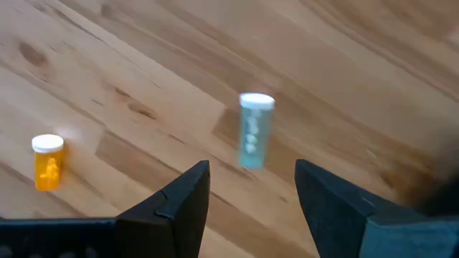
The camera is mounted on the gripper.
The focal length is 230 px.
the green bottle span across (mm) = 28
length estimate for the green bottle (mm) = 76
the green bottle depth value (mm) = 214
